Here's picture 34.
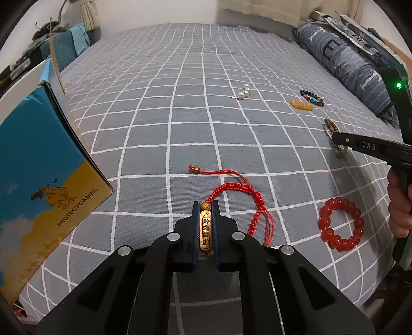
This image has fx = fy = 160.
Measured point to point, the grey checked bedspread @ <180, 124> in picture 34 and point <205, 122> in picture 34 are 31 millimetres apart.
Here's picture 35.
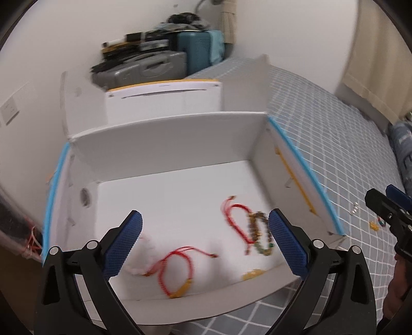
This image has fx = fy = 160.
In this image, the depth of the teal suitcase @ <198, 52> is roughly 713 millimetres.
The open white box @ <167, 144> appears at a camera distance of 249 millimetres.
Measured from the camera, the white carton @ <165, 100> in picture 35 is 405 millimetres away.
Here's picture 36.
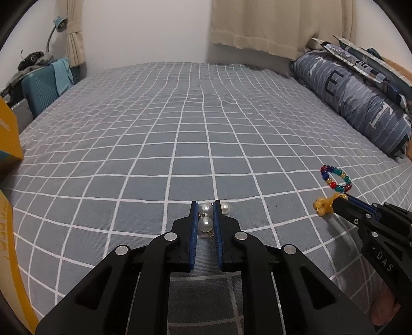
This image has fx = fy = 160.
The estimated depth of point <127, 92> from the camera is 486 millimetres.
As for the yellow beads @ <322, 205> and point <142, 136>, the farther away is point <142, 136>.
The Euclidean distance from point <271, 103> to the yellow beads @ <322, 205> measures 440 millimetres.
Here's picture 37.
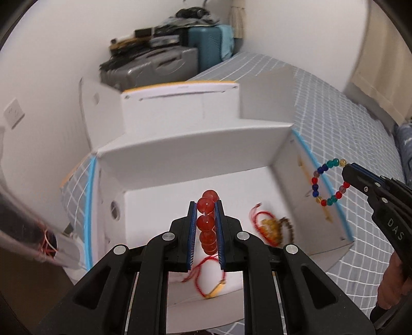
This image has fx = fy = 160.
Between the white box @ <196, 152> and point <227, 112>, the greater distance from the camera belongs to point <227, 112>.
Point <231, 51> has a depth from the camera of 852 millimetres.
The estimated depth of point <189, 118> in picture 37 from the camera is 425 millimetres.
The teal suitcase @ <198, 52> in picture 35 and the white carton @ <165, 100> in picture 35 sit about 567 millimetres from each other.
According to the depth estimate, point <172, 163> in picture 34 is 150 millimetres from the camera.
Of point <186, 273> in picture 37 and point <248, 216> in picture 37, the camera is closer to point <186, 273> in picture 37.
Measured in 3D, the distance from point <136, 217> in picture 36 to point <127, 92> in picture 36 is 535 millimetres.
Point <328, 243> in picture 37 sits 182 millimetres from the camera.
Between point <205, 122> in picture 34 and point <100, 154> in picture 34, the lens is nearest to point <100, 154> in picture 34.
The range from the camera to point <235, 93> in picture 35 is 363 millimetres.
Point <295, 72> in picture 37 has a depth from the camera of 758 millimetres.
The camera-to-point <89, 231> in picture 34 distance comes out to 105 millimetres.
